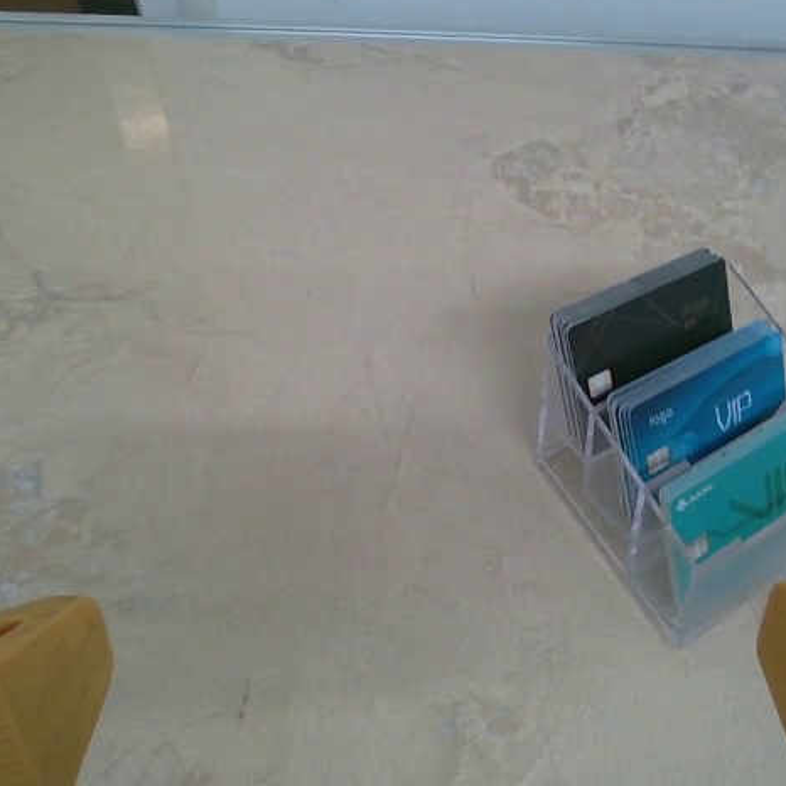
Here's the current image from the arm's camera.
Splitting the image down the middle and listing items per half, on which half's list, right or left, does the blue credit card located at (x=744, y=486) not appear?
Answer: left
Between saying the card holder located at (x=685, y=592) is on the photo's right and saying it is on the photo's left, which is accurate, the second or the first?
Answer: the first
